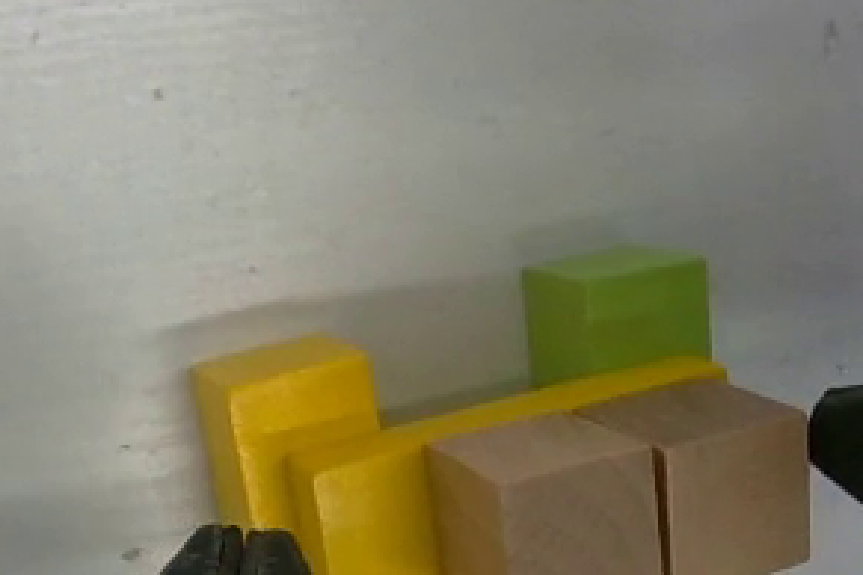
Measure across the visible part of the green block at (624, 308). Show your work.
Physical span ~ 3.3 cm
Opposite edges: (527, 326), (708, 294)
Apparent span = sqrt((708 - 527)**2 + (326 - 294)**2) = 184 px
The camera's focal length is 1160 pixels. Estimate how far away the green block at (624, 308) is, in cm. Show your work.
Distance from the camera = focal length * physical span / apparent span = 1160 * 3.3 / 184 = 20.8 cm
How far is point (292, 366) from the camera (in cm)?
18.9
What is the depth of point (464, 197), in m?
0.214
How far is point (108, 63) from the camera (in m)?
0.190
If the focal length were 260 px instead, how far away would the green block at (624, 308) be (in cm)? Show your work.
Distance from the camera = focal length * physical span / apparent span = 260 * 3.3 / 184 = 4.7 cm
